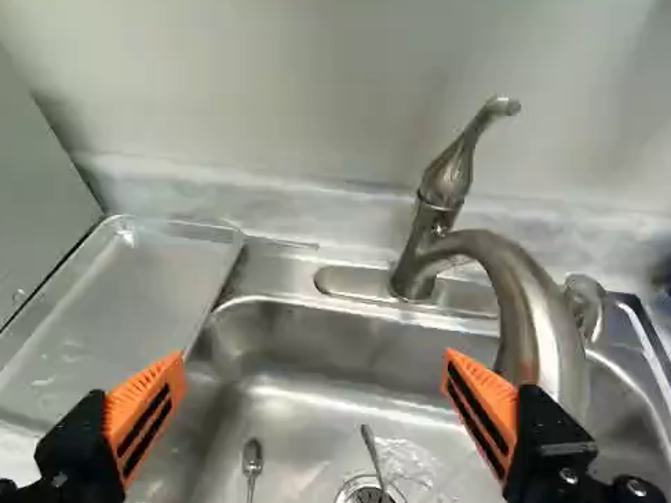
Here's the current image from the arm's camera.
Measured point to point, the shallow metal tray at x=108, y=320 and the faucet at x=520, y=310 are 45.7 centimeters apart.
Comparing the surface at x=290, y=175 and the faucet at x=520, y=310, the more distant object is the surface at x=290, y=175.
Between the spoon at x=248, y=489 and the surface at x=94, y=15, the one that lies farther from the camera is the spoon at x=248, y=489.
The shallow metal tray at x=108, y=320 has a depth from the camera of 40.2 centimeters.
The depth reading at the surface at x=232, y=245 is 48.8 centimeters.
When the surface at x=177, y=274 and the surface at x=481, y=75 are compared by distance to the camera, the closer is the surface at x=481, y=75.
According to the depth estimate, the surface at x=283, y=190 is 47.4 centimeters from the camera.
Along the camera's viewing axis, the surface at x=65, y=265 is 43.3 centimeters out.
